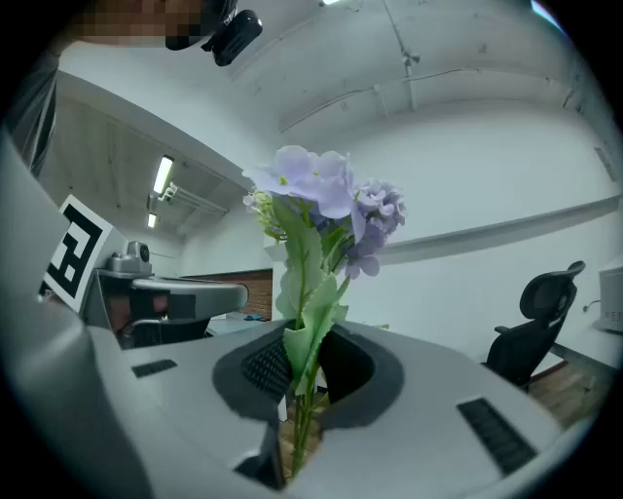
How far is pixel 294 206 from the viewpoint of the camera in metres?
0.094

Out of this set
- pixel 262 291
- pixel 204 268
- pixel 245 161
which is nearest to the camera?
pixel 245 161

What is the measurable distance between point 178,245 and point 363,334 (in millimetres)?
4263

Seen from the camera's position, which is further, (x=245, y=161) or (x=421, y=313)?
(x=245, y=161)

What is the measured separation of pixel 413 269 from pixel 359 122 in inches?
58.14

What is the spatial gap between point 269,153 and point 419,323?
178.1 cm

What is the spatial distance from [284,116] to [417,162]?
1400 mm

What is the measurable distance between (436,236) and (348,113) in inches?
54.83

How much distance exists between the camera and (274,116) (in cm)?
122.9

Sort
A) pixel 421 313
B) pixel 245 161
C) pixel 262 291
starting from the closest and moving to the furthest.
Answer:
pixel 421 313 < pixel 245 161 < pixel 262 291

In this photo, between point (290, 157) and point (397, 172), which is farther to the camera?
point (397, 172)

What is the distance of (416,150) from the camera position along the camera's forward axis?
0.906m

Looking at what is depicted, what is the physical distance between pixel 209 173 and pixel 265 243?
1.481 metres

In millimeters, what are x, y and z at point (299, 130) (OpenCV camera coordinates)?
(-146, -1268, 1324)

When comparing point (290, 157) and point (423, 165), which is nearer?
point (290, 157)

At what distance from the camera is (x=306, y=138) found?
139.1cm

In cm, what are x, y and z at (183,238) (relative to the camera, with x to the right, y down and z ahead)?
(-316.7, -25.0, 291.4)

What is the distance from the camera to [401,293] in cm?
82.2

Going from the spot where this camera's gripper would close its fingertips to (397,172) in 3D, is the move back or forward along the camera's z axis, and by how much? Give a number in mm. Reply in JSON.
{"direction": "forward", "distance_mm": 851}

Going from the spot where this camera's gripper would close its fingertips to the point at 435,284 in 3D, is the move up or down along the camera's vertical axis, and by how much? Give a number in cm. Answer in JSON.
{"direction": "down", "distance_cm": 16.5}

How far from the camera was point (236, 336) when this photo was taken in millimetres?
66

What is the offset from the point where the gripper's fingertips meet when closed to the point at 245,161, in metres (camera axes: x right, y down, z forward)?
(-0.539, -0.762, 0.927)

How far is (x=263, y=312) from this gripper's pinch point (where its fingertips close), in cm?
162.3

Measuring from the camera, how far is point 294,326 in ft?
0.292

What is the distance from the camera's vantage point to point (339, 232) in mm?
101

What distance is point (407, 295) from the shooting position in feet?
2.637

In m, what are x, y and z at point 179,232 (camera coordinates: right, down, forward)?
(-3.211, -0.387, 2.818)
